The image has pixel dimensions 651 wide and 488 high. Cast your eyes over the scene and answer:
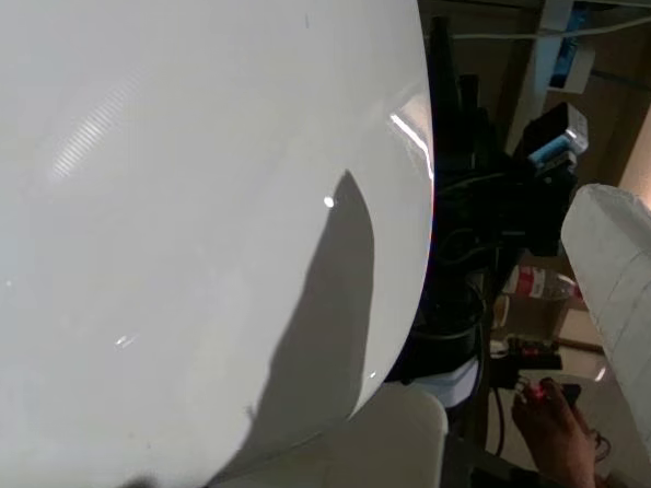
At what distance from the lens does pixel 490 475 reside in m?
0.373

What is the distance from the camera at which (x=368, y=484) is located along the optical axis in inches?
13.46

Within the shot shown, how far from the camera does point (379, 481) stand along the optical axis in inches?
13.48

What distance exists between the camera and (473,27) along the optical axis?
1.249 metres

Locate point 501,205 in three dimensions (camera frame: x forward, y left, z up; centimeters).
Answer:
(60.3, -14.0, 3.1)

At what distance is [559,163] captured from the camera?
1.894 feet

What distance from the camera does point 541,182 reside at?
59.0cm

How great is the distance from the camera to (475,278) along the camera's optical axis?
650 millimetres

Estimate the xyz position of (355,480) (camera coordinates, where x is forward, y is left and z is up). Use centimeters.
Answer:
(34.4, -1.3, -11.4)

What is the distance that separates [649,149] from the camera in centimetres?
185.9

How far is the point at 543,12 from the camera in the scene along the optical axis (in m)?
1.255
